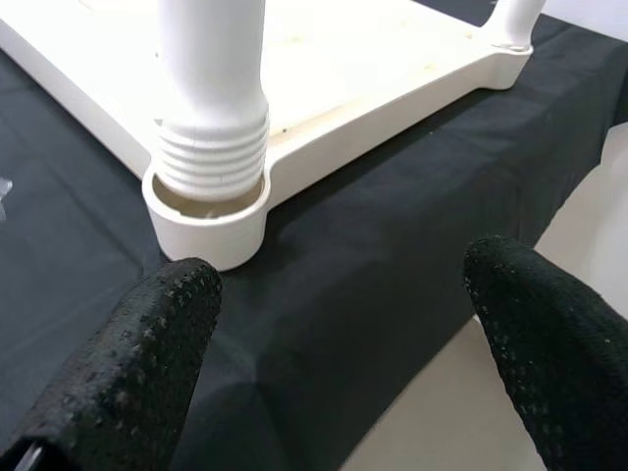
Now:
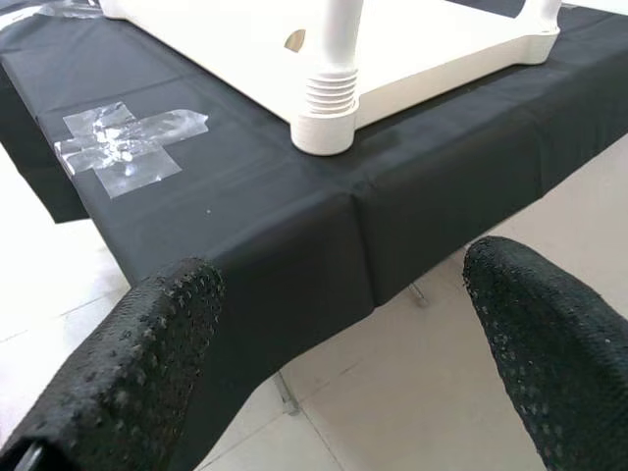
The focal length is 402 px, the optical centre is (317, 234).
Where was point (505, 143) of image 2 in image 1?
[486, 224]
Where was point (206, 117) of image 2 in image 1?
[10, 185]
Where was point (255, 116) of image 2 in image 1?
[102, 176]
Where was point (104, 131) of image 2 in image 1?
out of view
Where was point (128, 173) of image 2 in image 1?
out of view
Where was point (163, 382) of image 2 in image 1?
on the gripper
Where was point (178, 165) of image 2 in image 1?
out of view
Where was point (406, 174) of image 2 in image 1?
[351, 303]
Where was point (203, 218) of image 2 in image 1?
out of view
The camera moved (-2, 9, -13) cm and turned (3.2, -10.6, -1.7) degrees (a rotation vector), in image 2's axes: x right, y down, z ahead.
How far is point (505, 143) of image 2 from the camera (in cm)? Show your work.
Match in image 1: (486, 224)
Lens distortion: small
With the camera's turn undone = (486, 224) rotated by (-3.2, 10.6, 1.7) degrees = (582, 253)
Disparity in y = 253 − 143 = 110 px
Pixels from centre = 253 − 234 = 19 px
Depth = (focal length × move down − pixels from centre × move ahead) / disparity = (402 × 9 − 19 × (-13)) / 110 = (3618 − (-247)) / 110 = 3865 / 110 = 35.1 cm
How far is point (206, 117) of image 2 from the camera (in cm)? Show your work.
Match in image 1: (10, 185)
Lens distortion: small
With the camera's turn undone = (10, 185) rotated by (-3.2, 10.6, 1.7) degrees = (116, 205)
Disparity in x = 116 − 206 = -90 px
Pixels from centre = 116 − 317 = -201 px
Depth = (focal length × move right − pixels from centre × move ahead) / disparity = (402 × (-2) − (-201) × (-13)) / (-90) = (-804 − 2613) / (-90) = -3417 / (-90) = 38.0 cm
